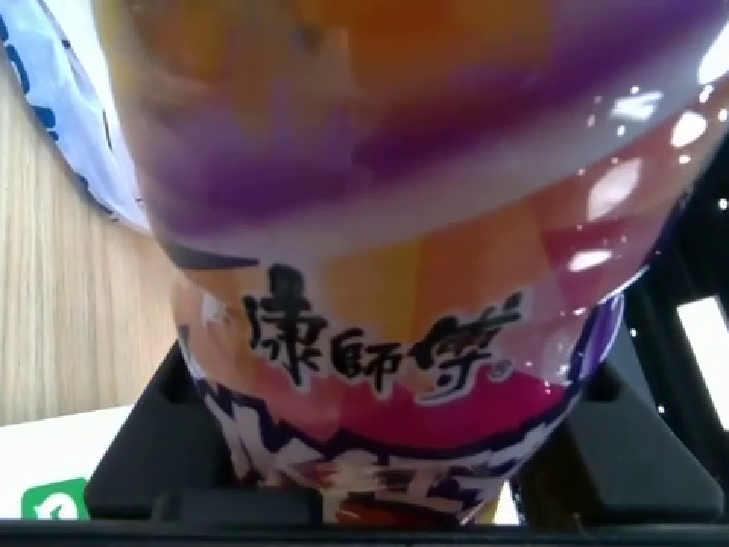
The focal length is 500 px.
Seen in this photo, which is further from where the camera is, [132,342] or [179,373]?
[132,342]

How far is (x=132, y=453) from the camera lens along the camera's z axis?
0.071 metres

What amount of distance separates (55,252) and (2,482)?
9.0 centimetres

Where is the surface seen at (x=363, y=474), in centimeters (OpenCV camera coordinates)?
(0.0, 2.8, 7.0)

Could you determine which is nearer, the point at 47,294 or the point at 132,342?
the point at 47,294

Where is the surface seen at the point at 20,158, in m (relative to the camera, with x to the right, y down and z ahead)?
(-0.122, -0.041, 0.168)

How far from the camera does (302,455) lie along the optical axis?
0.068 m

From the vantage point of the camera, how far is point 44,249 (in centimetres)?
17.0

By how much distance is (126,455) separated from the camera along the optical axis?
7.1 cm

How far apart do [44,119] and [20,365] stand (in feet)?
0.302

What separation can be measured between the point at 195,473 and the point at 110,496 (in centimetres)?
1.1

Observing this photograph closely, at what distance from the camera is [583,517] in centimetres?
7.2

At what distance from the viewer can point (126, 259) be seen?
22.6 centimetres

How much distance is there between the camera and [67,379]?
0.547 feet

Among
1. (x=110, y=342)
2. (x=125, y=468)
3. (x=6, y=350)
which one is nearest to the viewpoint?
(x=125, y=468)

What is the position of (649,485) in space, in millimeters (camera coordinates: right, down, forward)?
(39, 30, 71)

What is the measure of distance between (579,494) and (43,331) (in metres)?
0.165

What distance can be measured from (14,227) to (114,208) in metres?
0.055

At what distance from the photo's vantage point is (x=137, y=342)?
21.7 centimetres

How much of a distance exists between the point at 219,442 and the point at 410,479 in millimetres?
29

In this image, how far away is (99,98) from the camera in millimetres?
186

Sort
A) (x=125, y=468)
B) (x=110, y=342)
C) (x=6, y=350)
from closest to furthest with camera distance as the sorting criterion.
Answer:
(x=125, y=468)
(x=6, y=350)
(x=110, y=342)
